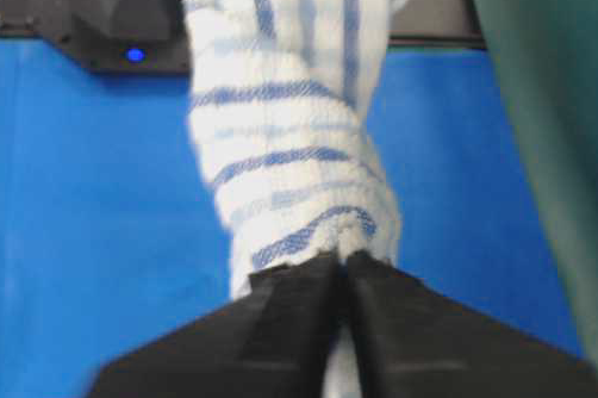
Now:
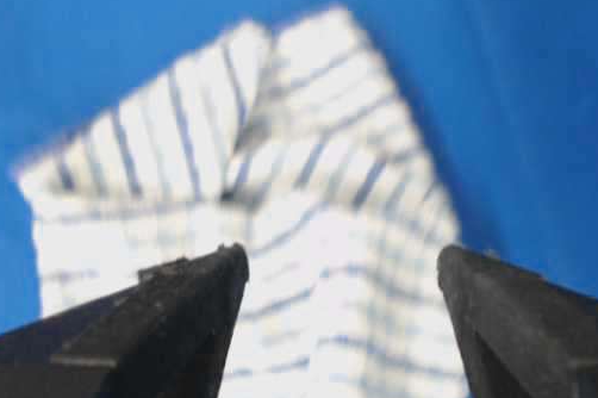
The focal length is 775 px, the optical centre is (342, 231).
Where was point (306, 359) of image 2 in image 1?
out of view
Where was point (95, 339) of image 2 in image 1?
on the gripper
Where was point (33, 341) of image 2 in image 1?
on the gripper
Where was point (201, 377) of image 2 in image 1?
on the gripper
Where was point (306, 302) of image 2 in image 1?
out of view
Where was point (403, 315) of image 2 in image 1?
out of view
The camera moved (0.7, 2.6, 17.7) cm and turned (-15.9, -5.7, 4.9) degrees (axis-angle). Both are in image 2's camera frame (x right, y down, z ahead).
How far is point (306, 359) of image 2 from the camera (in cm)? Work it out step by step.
Same point in image 1: out of view, so can't triangulate
Estimated depth ≈ 33.0 cm
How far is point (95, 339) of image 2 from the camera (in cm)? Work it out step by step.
Same point in image 1: it moves with the camera, so can't triangulate
Estimated depth ≈ 9.2 cm
